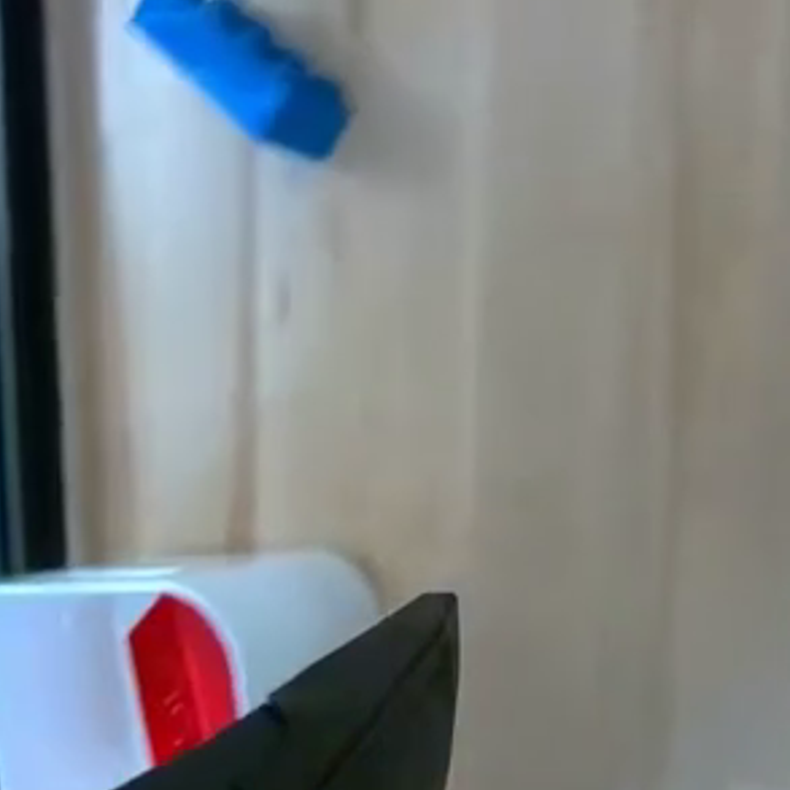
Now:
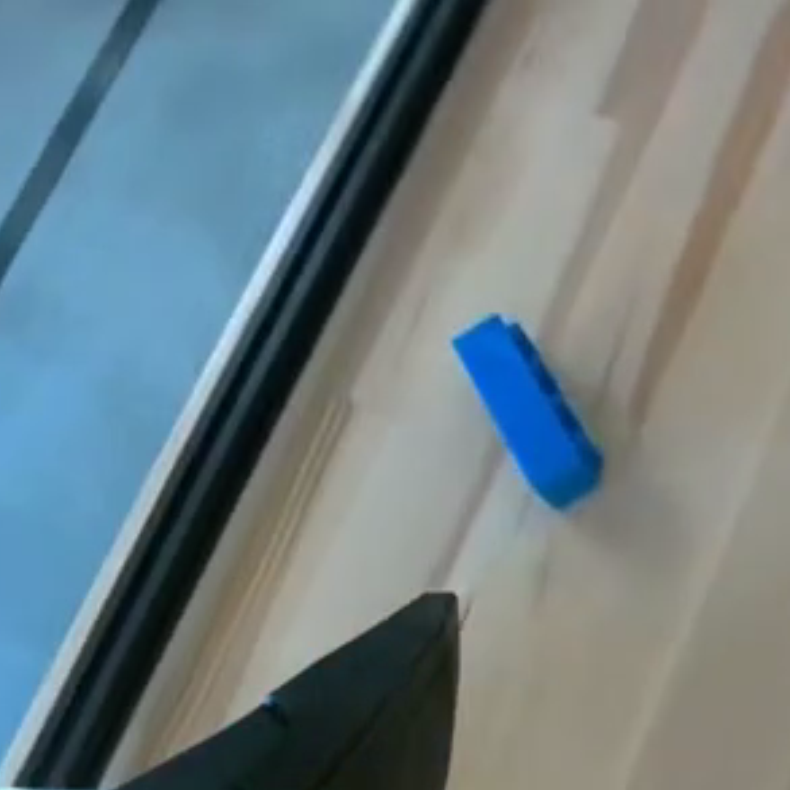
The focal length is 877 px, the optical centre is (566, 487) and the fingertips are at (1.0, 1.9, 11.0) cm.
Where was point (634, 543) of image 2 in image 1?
[404, 163]
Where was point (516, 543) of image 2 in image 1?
[297, 204]
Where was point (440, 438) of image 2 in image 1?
[193, 134]
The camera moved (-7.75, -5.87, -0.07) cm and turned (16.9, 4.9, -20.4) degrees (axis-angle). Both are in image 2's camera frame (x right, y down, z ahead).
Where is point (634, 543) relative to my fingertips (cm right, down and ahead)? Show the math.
Same point in image 1: (404, 163)
Lens distortion: small
Without the rotation = (404, 163) rotated by (-16.9, -4.9, 20.4) degrees = (413, 382)
Shift in x = 413 - 634 = -221 px
Pixels from centre = 413 - 566 = -153 px
Depth = (focal length · move right - pixels from centre · move ahead) / shift = (877 · (-7.75) - (-153) · (-0.07)) / (-221) = (-6796.75 - 10.71) / (-221) = -6807.46 / (-221) = 30.8 cm
Right of the camera = (x - centre x) · depth / focal length = (634 - 566) · 30.8 / 877 = 2.4 cm
Down from the camera = (y - centre y) · depth / focal length = (543 - 487) · 30.8 / 877 = 2.0 cm
Offset = (right, down, depth) - fingertips = (2.4, 2.0, 30.8) - (1.0, 1.9, 11.0) = (1.4, 0.1, 19.8) cm
If I closed now, would that point be between the fingertips? no
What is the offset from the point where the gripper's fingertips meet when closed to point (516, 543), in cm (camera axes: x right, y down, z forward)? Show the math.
Same point in image 1: (297, 204)
Lens distortion: small
Without the rotation = (297, 204) rotated by (-16.9, -4.9, 20.4) degrees = (302, 379)
Shift in x = 302 - 516 = -214 px
Pixels from centre = 302 - 566 = -264 px
Depth = (focal length · move right - pixels from centre · move ahead) / shift = (877 · (-7.75) - (-264) · (-0.07)) / (-214) = (-6796.75 - 18.48) / (-214) = -6815.23 / (-214) = 31.8 cm
Right of the camera = (x - centre x) · depth / focal length = (516 - 566) · 31.8 / 877 = -1.8 cm
Down from the camera = (y - centre y) · depth / focal length = (543 - 487) · 31.8 / 877 = 2.0 cm
Offset = (right, down, depth) - fingertips = (-1.8, 2.0, 31.8) - (1.0, 1.9, 11.0) = (-2.8, 0.1, 20.8) cm
If I closed now, would that point be between the fingertips? no
